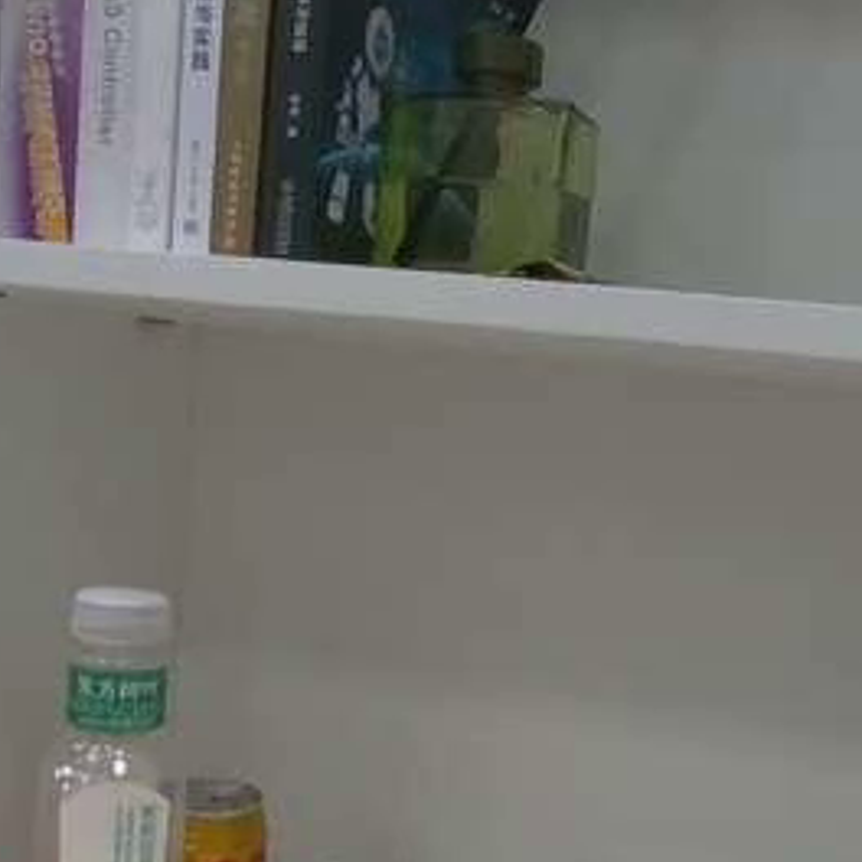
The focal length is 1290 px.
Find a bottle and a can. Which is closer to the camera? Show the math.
Bottle: pixel (106, 798), depth: about 53.4 cm
Can: pixel (223, 811), depth: about 63.1 cm
Compare the depths: 53.4 < 63.1
Closer to the camera: bottle
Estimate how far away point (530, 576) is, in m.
0.718
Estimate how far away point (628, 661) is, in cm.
70.9
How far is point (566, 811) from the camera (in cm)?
72.7
